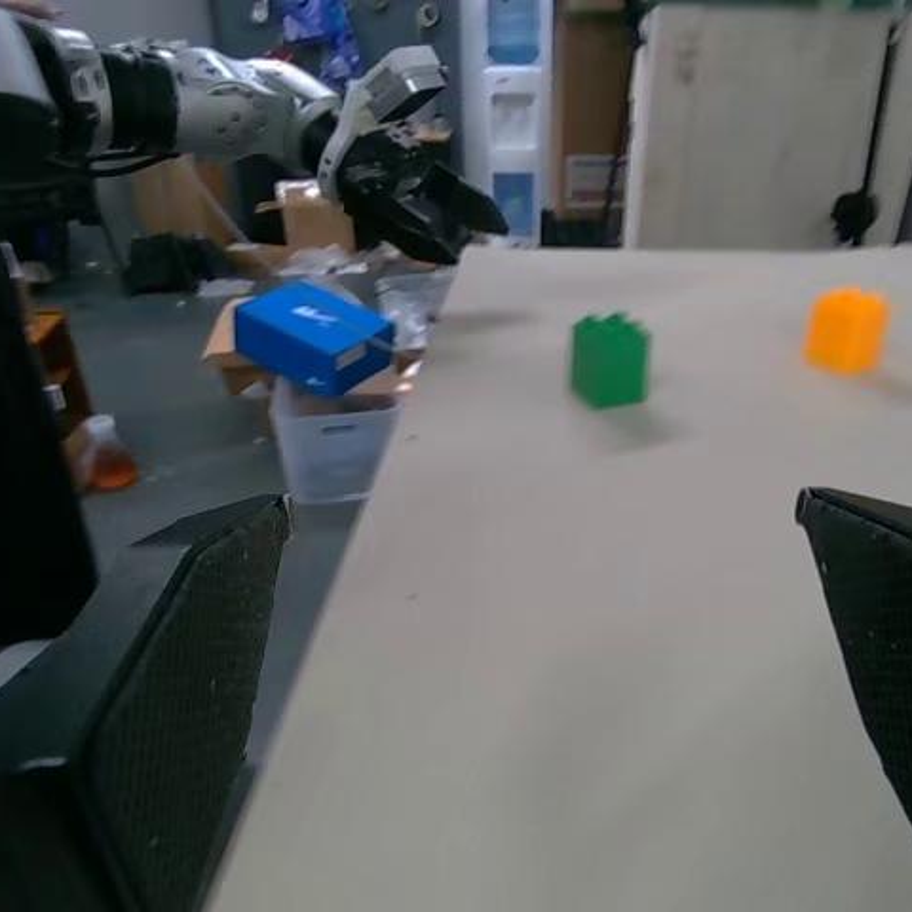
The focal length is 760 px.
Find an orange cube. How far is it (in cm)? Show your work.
Location: (844, 342)
Edges: (839, 370), (854, 290)
Size in pixels = √((854 − 839)² + (370 − 290)²) = 81 px
Actual size ≈ 4.7 cm
Depth = focal length × actual size ÷ size in pixels = 760 × 4.7 ÷ 81 = 44.1 cm
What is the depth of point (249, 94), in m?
0.468
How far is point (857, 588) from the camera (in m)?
0.090
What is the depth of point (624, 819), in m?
0.180
